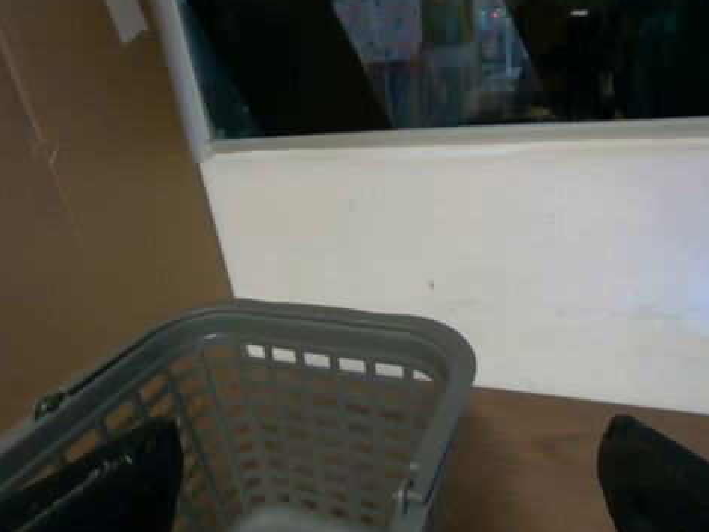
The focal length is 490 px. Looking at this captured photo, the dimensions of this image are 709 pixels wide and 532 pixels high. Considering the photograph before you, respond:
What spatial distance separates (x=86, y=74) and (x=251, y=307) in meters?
0.351

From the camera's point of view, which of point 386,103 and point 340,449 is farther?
point 386,103

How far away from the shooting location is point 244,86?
727 millimetres

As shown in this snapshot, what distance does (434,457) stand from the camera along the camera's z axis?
26.4 centimetres

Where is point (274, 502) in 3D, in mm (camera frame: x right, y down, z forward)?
(-85, 253, 529)

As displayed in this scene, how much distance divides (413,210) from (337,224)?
0.112 m

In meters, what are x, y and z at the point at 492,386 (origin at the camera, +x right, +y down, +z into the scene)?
(0.203, 0.177, 0.710)

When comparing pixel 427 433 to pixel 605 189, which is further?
pixel 605 189

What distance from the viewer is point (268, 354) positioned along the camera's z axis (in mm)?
449

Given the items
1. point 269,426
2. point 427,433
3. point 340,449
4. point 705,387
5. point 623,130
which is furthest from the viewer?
point 705,387

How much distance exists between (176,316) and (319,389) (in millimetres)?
143

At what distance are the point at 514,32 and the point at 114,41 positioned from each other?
0.478 metres

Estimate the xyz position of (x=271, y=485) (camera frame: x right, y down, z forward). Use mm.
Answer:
(-86, 231, 520)

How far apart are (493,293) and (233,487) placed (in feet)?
1.280

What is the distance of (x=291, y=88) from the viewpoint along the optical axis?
703mm

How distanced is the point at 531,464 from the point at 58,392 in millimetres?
500

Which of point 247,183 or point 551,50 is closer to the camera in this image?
point 551,50

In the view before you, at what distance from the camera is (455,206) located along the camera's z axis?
24.44 inches

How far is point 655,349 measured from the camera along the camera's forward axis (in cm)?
59.8

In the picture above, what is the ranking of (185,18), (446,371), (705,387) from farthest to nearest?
(185,18), (705,387), (446,371)

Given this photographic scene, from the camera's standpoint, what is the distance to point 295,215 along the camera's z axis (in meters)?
0.711

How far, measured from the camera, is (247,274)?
2.582ft

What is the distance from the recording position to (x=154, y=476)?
0.090 metres
